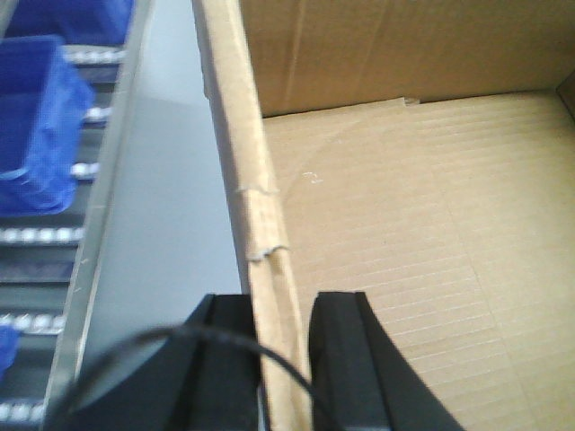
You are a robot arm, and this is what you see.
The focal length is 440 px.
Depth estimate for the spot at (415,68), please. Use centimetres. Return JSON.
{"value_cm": 32.6}
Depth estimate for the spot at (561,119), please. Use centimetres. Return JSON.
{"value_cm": 36.7}
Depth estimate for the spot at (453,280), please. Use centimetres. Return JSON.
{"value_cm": 30.1}
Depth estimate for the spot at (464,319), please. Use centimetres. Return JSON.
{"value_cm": 29.1}
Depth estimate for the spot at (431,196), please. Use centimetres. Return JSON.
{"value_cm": 32.9}
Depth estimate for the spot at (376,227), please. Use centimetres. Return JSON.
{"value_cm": 31.3}
